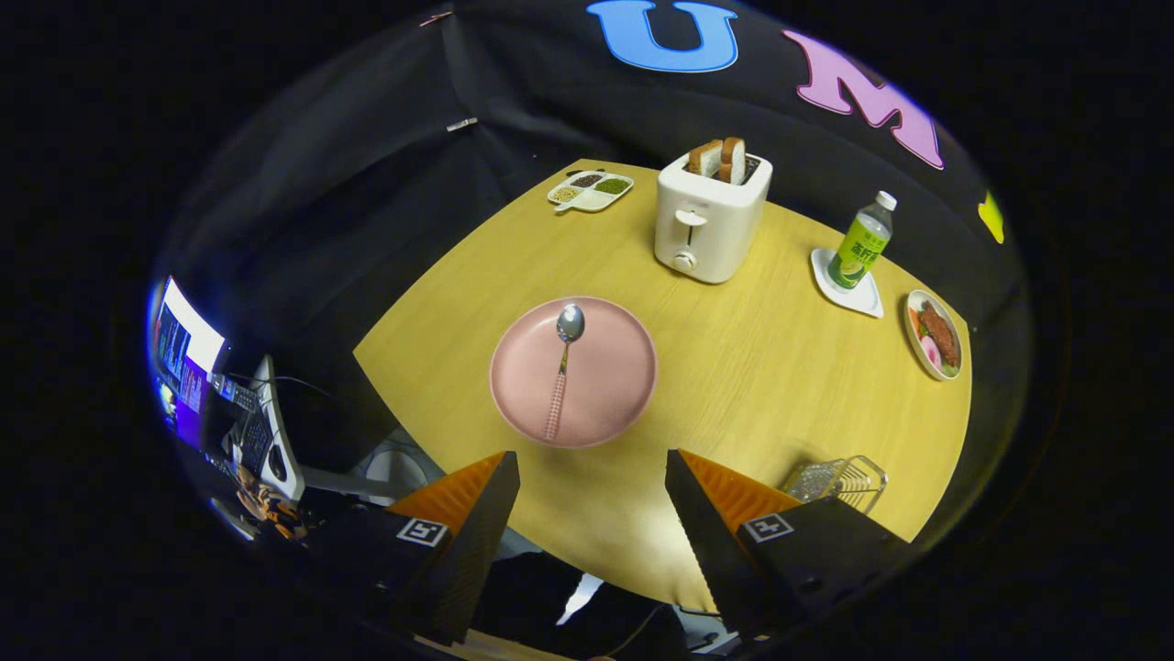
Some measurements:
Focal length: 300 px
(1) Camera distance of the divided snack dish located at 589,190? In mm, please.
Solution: 587
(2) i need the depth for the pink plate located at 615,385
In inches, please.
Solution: 13.5
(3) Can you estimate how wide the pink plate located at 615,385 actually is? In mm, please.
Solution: 205
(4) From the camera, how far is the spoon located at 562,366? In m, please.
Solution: 0.365
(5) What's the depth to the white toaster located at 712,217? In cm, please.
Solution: 30.2
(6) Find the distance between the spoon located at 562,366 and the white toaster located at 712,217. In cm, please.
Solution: 27.3
